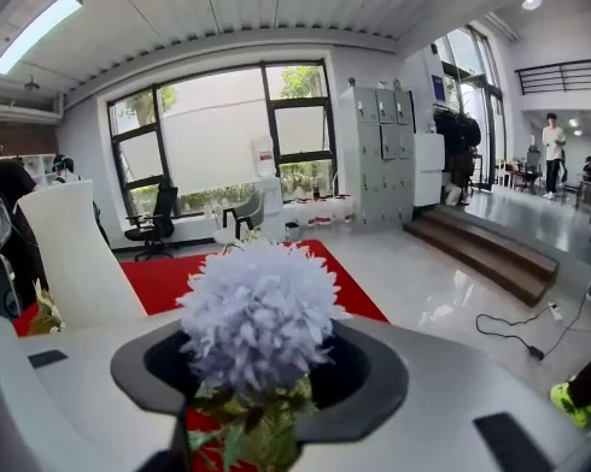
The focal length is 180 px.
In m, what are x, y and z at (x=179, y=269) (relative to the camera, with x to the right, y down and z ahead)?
(-0.286, 0.089, 0.396)

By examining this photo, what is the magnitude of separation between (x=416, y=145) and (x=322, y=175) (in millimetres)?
1462

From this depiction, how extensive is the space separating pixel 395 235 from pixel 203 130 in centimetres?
310.4

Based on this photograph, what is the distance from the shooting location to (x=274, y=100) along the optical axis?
226.9 centimetres

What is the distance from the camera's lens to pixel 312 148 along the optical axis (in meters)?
2.72

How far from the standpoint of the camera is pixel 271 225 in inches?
87.96

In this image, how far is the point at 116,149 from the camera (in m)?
1.90

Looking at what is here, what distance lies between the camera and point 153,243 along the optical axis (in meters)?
2.05

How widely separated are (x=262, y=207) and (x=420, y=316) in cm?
147.3

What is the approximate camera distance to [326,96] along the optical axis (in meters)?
2.37

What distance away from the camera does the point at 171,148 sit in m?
2.20

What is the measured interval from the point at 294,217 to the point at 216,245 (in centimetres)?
119.8

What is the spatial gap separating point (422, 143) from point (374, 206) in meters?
1.12

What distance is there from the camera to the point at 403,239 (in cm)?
225.8

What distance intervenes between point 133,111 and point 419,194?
4.56m

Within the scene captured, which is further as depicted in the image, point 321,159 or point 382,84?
point 321,159

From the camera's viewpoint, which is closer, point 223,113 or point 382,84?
point 382,84

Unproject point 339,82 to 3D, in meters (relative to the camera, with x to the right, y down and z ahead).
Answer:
(0.708, -2.110, 2.078)

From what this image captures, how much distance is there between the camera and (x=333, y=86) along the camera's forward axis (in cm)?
214.7

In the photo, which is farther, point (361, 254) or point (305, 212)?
point (305, 212)

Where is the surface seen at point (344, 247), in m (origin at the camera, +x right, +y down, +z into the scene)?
(0.584, 0.139, 2.203)
